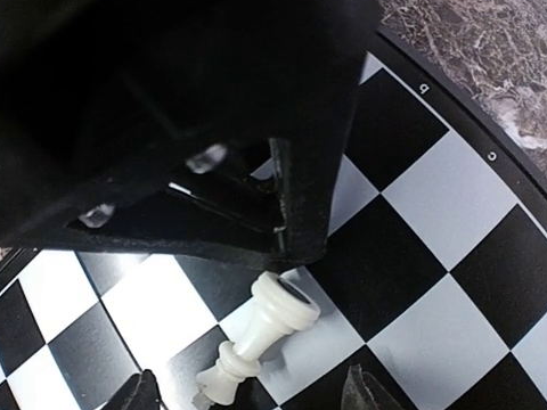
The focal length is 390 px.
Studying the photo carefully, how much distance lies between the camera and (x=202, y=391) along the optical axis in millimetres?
106

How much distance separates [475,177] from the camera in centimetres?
11.0

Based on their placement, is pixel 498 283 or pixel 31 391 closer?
pixel 498 283

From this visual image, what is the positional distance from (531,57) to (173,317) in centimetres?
17.0

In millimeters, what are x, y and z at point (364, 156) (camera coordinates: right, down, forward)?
(28, -15, 119)

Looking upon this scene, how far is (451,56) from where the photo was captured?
13.8 centimetres

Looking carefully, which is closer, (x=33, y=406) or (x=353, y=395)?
(x=353, y=395)

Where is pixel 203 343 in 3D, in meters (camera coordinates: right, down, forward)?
(-0.021, 0.043, 0.115)

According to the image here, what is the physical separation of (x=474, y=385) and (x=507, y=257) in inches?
1.53

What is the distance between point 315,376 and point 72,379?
0.287ft

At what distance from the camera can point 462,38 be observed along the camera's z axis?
0.456 feet

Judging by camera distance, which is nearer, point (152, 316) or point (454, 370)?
point (454, 370)

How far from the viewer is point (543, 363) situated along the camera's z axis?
0.092 m

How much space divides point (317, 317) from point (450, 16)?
0.134 meters

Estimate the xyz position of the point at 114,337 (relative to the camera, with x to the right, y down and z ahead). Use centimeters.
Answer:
(-5.4, 4.6, 12.1)

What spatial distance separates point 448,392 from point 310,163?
84 mm

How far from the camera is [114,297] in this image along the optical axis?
12.5 cm

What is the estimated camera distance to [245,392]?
4.28 inches

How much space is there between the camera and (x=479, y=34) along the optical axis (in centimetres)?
13.8

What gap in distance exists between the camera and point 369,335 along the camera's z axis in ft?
0.348
